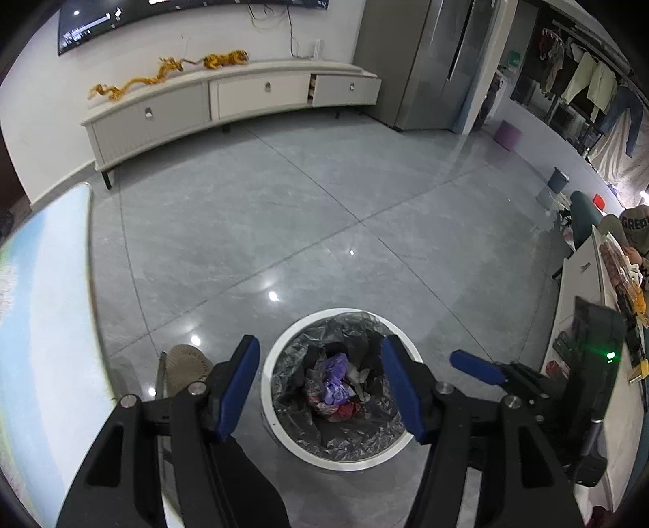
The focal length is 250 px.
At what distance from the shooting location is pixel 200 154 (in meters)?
1.050

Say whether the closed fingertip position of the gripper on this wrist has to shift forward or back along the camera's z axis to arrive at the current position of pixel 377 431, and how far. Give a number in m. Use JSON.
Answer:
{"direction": "forward", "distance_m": 0.165}

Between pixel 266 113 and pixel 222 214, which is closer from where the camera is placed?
pixel 222 214

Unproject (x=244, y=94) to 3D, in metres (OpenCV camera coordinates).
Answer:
(-0.393, -0.919, 0.993)

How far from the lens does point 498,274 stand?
873 millimetres

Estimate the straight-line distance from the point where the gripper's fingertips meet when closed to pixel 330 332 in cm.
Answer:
23.0

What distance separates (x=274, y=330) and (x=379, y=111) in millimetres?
1710

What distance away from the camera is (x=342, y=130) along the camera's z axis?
1.387m

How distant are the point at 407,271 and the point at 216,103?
45.95 inches

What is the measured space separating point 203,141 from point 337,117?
3.083 ft

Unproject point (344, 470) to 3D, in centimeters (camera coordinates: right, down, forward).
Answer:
(3.0, 25.3, 24.6)

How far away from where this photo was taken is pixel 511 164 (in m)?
1.960

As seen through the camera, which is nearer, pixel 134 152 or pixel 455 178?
pixel 134 152

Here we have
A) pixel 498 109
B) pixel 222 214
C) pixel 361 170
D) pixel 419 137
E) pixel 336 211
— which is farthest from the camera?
pixel 498 109

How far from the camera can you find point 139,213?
2.561ft

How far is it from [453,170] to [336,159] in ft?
2.688

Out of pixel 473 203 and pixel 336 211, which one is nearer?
pixel 336 211

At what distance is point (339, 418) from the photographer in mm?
368

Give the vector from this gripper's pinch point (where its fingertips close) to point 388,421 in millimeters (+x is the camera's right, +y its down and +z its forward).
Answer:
(97, 177, 172)

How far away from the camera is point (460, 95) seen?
1537 millimetres

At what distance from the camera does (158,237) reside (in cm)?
72.9

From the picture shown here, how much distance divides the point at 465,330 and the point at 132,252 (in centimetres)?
114.9

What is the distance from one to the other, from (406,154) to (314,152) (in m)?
0.592

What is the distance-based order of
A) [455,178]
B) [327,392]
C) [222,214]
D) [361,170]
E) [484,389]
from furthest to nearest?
[455,178], [361,170], [222,214], [484,389], [327,392]

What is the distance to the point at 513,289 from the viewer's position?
84.1 cm

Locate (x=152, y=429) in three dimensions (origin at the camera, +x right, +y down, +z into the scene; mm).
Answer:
(-63, 58, 64)

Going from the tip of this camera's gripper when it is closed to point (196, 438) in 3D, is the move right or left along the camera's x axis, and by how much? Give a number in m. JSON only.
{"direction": "left", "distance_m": 0.038}
